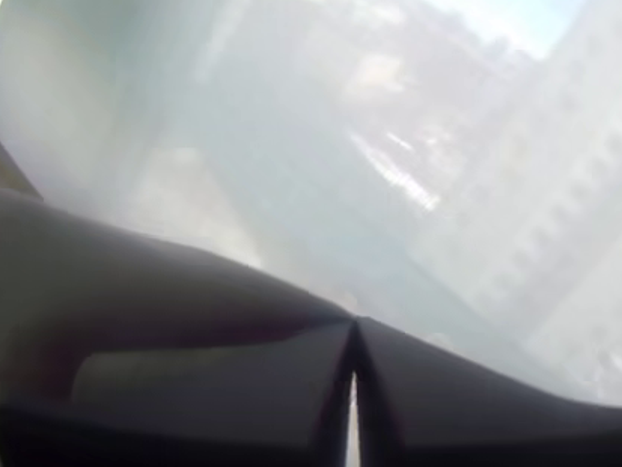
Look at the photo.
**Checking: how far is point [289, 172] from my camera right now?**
80.1 centimeters.

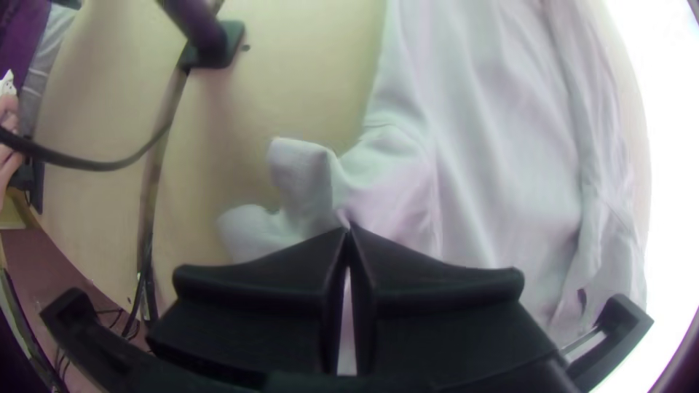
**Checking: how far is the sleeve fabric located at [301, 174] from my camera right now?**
14.3 centimeters.

